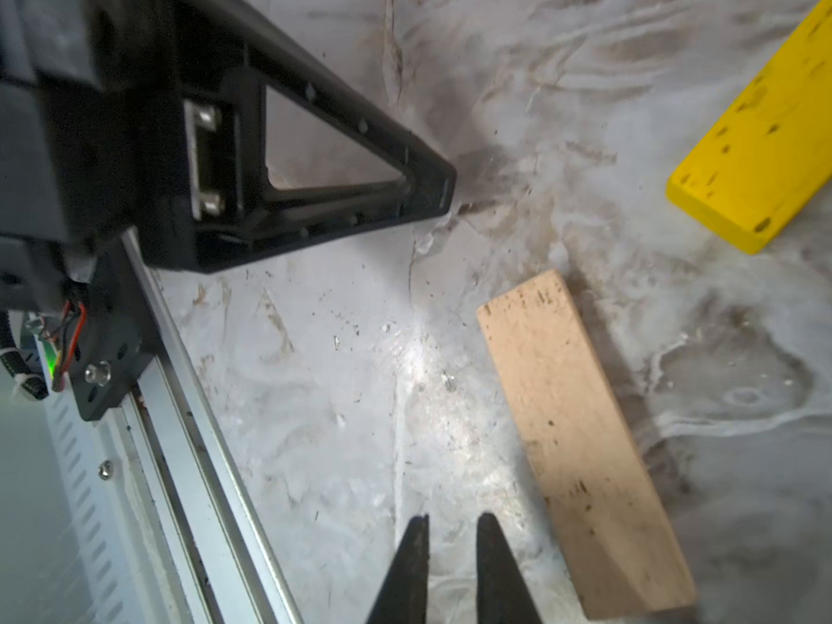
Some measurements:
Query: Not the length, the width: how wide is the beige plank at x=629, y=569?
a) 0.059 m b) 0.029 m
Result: b
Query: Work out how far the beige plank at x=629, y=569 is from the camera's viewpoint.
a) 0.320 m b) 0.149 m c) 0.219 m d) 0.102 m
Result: d
